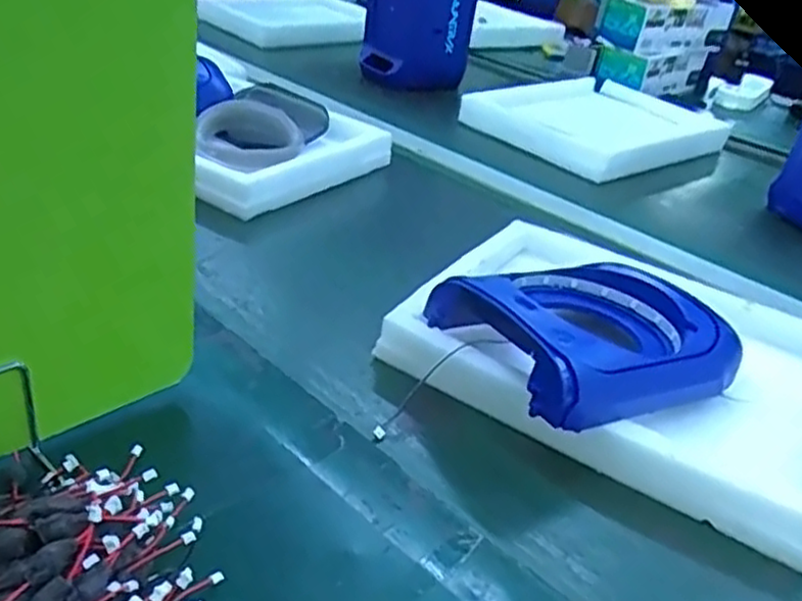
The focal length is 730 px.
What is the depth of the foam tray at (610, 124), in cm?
116.3
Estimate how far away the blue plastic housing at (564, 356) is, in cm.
59.8
